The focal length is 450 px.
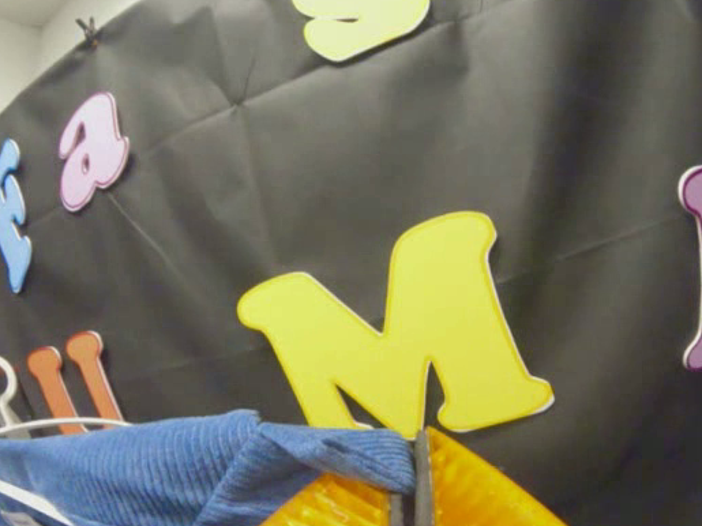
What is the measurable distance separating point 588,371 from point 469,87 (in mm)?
438

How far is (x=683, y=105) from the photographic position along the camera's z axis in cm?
40.2

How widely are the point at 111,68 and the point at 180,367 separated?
2.276 ft

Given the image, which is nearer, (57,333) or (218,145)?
(218,145)

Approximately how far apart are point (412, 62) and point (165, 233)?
18.68 inches

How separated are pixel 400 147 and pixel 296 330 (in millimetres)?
301

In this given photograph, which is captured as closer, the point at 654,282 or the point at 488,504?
the point at 488,504

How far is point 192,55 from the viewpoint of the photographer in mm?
671

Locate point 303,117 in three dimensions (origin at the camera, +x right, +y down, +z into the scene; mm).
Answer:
(-73, -236, 595)

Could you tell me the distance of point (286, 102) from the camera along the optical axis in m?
0.607

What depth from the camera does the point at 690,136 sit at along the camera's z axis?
0.402m

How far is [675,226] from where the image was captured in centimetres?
41.2

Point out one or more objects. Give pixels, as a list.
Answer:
- hanger (8, 506)

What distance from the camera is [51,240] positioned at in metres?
0.741

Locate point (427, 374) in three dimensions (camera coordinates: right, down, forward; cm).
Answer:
(9.1, 15.4, 50.8)

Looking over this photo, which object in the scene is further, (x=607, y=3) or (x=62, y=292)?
(x=62, y=292)

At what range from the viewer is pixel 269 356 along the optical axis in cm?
58.2

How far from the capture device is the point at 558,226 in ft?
1.539
